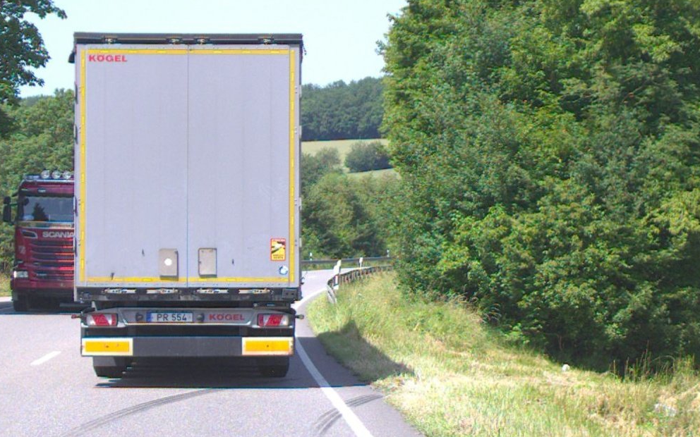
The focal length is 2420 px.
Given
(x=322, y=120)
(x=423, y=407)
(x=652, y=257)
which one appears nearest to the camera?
(x=423, y=407)

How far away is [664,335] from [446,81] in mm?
10195

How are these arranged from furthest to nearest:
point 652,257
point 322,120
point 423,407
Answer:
point 652,257, point 322,120, point 423,407

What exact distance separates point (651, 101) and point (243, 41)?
94.2ft

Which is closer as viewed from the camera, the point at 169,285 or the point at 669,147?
the point at 169,285

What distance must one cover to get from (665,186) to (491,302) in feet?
16.1

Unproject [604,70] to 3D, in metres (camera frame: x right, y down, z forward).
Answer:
(5.73, -3.31, 54.97)

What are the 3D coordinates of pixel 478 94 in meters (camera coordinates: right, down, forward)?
(3.00, -2.88, 56.89)

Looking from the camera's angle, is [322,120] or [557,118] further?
[557,118]

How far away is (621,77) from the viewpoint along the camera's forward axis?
52557mm

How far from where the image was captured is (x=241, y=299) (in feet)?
96.9

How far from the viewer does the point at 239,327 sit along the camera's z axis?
2866cm

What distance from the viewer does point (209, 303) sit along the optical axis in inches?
1165

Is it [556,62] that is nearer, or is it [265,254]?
[265,254]

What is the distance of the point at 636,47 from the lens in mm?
54971

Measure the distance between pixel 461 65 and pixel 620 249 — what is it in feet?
25.8

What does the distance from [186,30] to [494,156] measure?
28.2 m

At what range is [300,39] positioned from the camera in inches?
1032

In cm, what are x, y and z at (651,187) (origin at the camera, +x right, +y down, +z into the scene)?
(648, -67, 5234)

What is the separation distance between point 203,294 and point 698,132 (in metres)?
27.8

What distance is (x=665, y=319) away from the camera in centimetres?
5259

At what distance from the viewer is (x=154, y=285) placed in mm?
26058

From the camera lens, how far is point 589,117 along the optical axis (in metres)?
54.0
